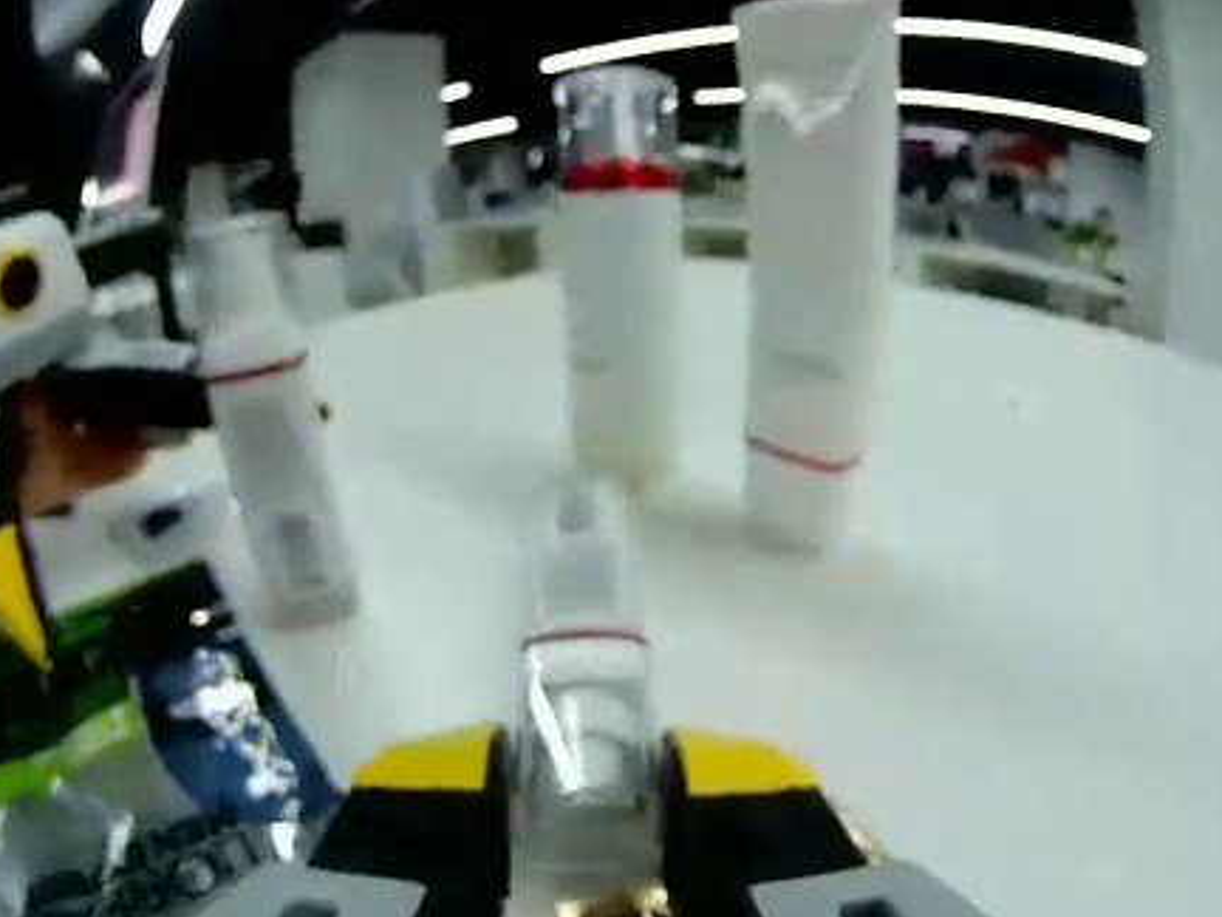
If a tool sweeps the fallen bottle @ <584, 666> rightward in the camera image, does the fallen bottle @ <584, 666> get closer to the white tube?
A) no
B) yes
-> B) yes
Which side of the white tube is the midpoint between the white tube and the fallen bottle @ <584, 666>, right or left?
A) right
B) left
-> B) left
Suppose a laser rangefinder on the camera measures both. Which reflection returns sooner, the fallen bottle @ <584, 666> or the red-capped bottle @ <618, 315>?
A) the fallen bottle
B) the red-capped bottle
-> A) the fallen bottle
